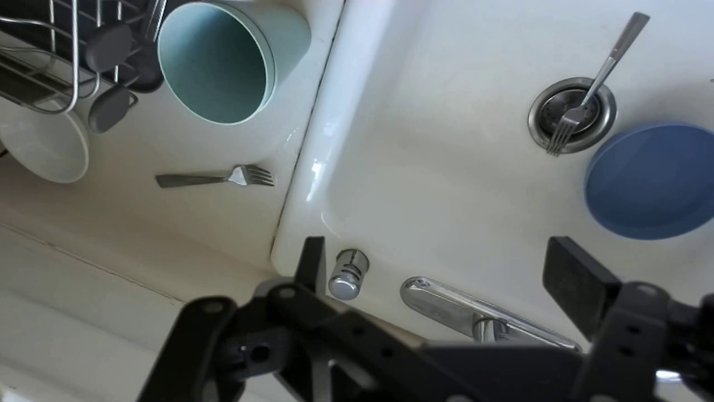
The distance between the lens and pixel column 214, row 324 is 10.1 cm.
The vector from pixel column 133, row 23 to pixel column 226, row 154 has a length of 17.2 cm.
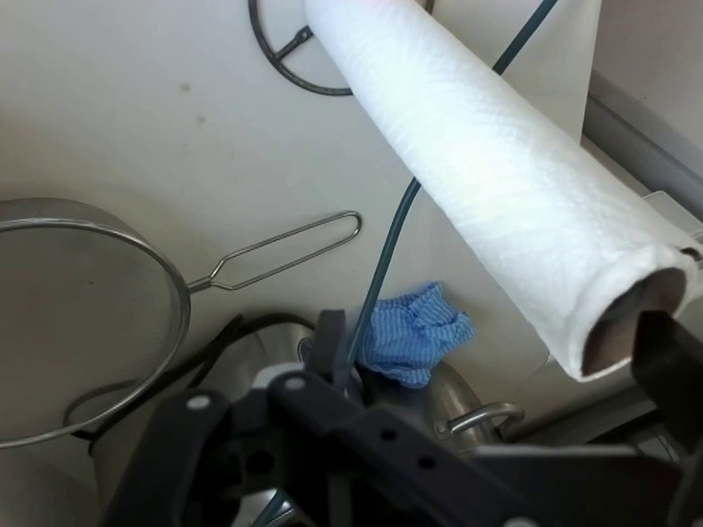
The distance between the lens and pixel column 536, row 370 is 82.5 cm.
The vector from pixel column 624, row 319 to pixel column 569, row 113 has a length of 37.9 cm.
